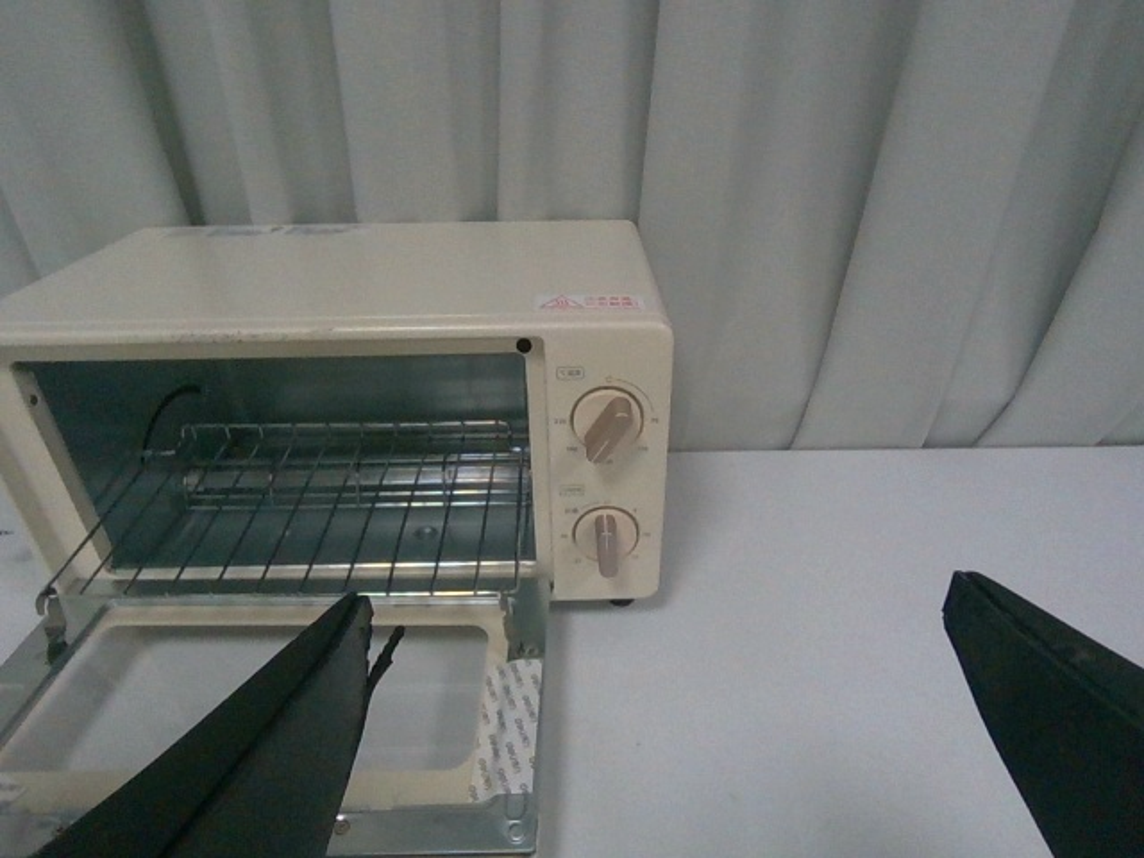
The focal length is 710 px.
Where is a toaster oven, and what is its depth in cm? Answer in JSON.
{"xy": [263, 420], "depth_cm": 54.2}
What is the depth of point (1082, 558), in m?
0.50
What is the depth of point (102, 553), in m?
0.41
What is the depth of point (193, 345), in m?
0.34
